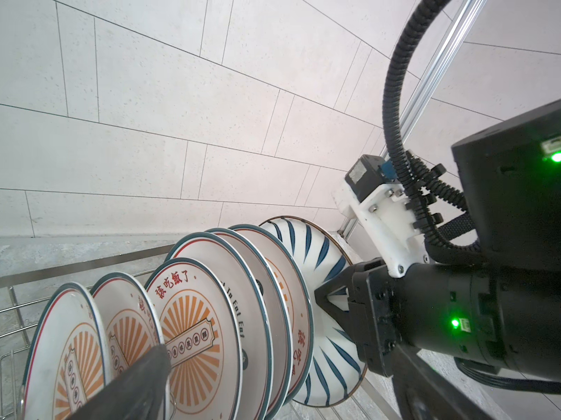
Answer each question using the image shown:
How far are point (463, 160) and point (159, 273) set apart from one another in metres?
0.28

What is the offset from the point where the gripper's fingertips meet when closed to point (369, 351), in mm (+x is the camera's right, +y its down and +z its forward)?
(64, 36, 68)

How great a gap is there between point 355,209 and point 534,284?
10.7 cm

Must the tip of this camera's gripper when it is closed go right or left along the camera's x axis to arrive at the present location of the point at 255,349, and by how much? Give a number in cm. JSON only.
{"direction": "left", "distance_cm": 2.0}

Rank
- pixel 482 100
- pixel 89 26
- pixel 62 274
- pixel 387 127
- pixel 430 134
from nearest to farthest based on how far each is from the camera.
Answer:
pixel 387 127, pixel 89 26, pixel 62 274, pixel 482 100, pixel 430 134

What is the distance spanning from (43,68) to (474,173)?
490 mm

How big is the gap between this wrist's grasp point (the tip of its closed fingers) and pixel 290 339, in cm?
11.7

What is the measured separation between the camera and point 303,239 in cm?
27.5

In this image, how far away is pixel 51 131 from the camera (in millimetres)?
361

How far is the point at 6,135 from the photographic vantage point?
0.34m

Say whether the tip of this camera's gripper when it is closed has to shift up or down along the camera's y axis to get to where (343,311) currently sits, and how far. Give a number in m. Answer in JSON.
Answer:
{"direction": "down", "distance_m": 0.037}

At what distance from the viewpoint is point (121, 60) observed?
0.36 metres

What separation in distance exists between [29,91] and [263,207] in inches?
17.88

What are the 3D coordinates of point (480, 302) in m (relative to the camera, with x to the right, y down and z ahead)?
(0.110, 0.048, 0.127)

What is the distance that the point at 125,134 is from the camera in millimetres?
409

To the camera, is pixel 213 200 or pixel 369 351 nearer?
pixel 369 351

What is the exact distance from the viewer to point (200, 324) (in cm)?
20.9

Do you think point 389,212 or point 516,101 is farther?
point 516,101

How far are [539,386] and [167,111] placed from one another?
20.50 inches

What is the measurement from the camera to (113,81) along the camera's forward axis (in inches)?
14.42

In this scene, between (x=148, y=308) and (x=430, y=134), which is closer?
(x=148, y=308)

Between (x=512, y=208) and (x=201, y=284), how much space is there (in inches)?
8.72

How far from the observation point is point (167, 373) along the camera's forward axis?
87mm

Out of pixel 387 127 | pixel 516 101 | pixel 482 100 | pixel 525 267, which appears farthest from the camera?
pixel 482 100

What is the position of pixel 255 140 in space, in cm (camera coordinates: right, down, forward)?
(-5.7, -14.1, 52.5)

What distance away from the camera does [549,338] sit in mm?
105

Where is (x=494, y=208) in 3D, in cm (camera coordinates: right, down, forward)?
(9.5, 0.0, 10.6)
